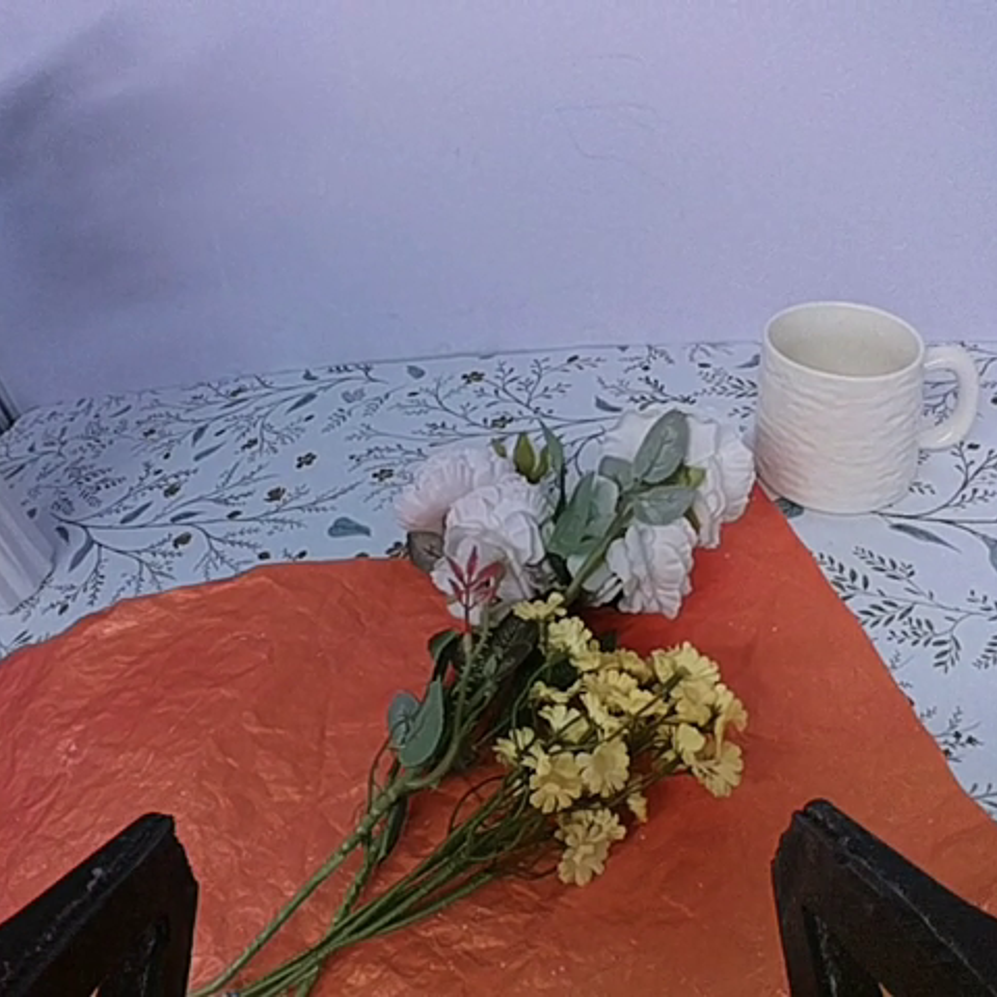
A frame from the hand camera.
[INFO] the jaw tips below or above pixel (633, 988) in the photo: Above.
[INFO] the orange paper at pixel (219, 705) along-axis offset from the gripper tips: 18.0 cm.
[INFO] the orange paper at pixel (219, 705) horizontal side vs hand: Left.
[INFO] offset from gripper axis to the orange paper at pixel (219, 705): Left by 12.3 cm, down by 13.8 cm.
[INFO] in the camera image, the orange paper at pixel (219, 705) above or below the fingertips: Above.
